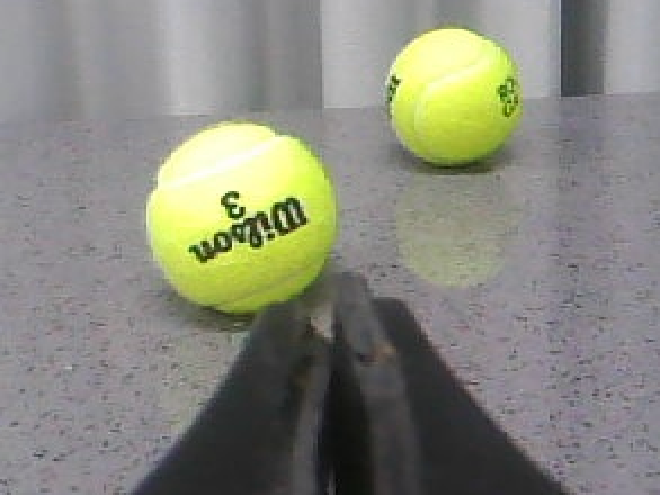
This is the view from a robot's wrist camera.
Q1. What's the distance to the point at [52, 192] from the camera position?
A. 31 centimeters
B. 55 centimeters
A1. B.

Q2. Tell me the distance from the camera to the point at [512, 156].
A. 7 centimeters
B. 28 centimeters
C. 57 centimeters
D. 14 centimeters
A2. C.

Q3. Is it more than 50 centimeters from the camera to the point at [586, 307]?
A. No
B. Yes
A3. A.

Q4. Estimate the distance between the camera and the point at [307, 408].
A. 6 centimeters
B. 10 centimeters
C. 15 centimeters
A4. B.

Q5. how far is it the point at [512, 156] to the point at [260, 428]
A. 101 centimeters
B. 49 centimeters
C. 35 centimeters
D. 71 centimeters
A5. B.

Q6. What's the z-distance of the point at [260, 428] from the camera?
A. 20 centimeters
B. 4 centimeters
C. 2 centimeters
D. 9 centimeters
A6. D.

